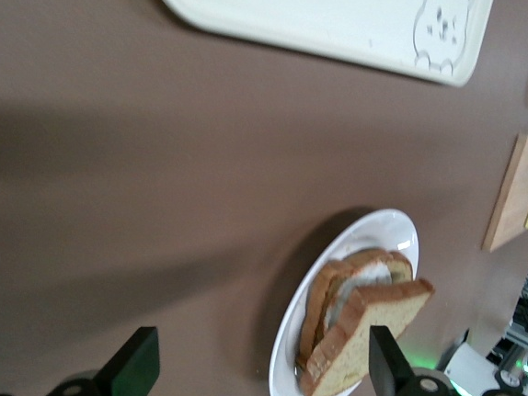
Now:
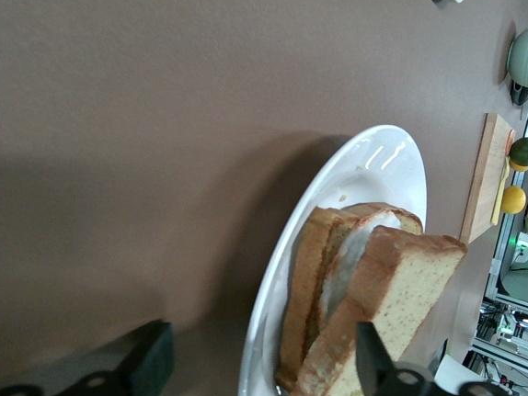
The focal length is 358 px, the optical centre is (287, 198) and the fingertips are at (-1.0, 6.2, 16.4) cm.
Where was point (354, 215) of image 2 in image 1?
[350, 267]
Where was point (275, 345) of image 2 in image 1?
[296, 342]
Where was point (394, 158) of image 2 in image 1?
[389, 224]
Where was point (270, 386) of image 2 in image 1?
[291, 366]
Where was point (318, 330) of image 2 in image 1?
[322, 337]
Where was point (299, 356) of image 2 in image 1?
[310, 350]
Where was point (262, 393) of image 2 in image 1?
[284, 371]
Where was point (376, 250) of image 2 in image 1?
[353, 301]
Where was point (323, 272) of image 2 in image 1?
[326, 303]
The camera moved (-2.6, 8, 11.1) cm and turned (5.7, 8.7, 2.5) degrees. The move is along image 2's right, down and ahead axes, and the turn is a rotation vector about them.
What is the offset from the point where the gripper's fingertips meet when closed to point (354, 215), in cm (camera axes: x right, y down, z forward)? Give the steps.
Match in image 1: (350, 267)
Lens distortion: small
Corrected for the turn = (350, 267) rotated by (-5.7, -8.7, -2.5) degrees = (300, 302)
Disparity in y = 302 - 215 = 87 px
Pixels from centre = 302 - 198 = 104 px
Depth = (focal length · move down - pixels from centre · move ahead) / disparity = (358 · 8 - 104 · 11.1) / 87 = (2864 - 1154.4) / 87 = 1709.6 / 87 = 19.7 cm
Right of the camera = (x - centre x) · depth / focal length = (354 - 287) · 19.7 / 358 = 3.7 cm
Down from the camera = (y - centre y) · depth / focal length = (215 - 198) · 19.7 / 358 = 0.9 cm
From the fingertips = (right, down, depth) - fingertips = (3.7, 0.9, 19.7) - (-1.0, 6.2, 16.4) = (4.7, -5.3, 3.3) cm
Between the fingers? no
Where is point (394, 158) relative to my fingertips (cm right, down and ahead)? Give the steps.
Match in image 1: (389, 224)
Lens distortion: small
Corrected for the turn = (389, 224) rotated by (-5.7, -8.7, -2.5) degrees = (335, 256)
Disparity in y = 256 - 158 = 98 px
Pixels from centre = 256 - 198 = 58 px
Depth = (focal length · move down - pixels from centre · move ahead) / disparity = (358 · 8 - 58 · 11.1) / 98 = (2864 - 643.8) / 98 = 2220.2 / 98 = 22.7 cm
Right of the camera = (x - centre x) · depth / focal length = (394 - 287) · 22.7 / 358 = 6.8 cm
Down from the camera = (y - centre y) · depth / focal length = (158 - 198) · 22.7 / 358 = -2.5 cm
From the fingertips = (right, down, depth) - fingertips = (6.8, -2.5, 22.7) - (-1.0, 6.2, 16.4) = (7.8, -8.7, 6.3) cm
Between the fingers? no
